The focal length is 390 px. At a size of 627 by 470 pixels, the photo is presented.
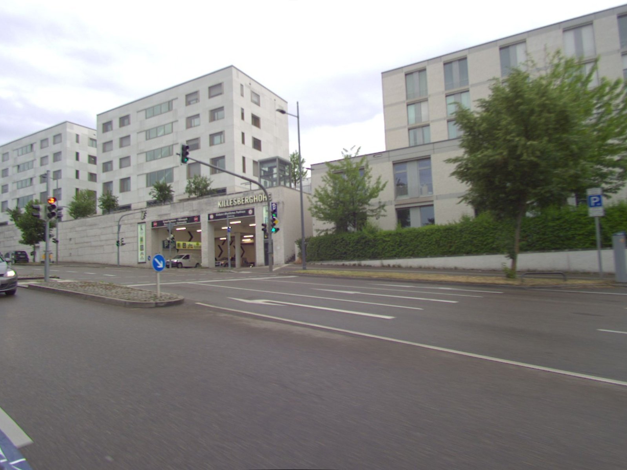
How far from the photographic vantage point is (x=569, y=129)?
42.3 feet

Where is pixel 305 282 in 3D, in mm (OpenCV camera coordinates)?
(-346, 1934, 16445)

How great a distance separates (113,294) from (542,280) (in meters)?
13.9

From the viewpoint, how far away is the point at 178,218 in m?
41.6

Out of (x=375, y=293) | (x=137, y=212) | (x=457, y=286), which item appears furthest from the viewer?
(x=137, y=212)

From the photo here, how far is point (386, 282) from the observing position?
16173 millimetres

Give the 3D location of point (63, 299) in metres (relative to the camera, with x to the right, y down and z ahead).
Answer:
(-6.65, 1.68, 10.12)

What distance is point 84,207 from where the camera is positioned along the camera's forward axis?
5072 centimetres

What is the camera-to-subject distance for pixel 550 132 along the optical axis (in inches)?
508

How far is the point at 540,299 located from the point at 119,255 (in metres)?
45.7

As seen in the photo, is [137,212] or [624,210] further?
[137,212]

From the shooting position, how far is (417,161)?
30600mm

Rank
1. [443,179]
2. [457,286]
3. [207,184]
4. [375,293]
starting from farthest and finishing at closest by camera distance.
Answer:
[207,184] > [443,179] > [457,286] > [375,293]

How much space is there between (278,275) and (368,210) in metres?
13.0

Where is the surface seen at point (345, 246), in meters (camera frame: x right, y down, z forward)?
(2.15, 0.78, 26.92)

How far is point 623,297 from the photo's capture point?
10.9 m

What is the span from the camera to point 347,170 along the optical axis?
2698 cm

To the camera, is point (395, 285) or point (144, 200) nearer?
point (395, 285)

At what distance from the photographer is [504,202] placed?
15050mm

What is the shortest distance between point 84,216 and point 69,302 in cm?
4834

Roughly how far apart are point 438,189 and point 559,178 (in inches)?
650

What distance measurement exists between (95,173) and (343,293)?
66289mm

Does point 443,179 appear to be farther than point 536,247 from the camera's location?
Yes
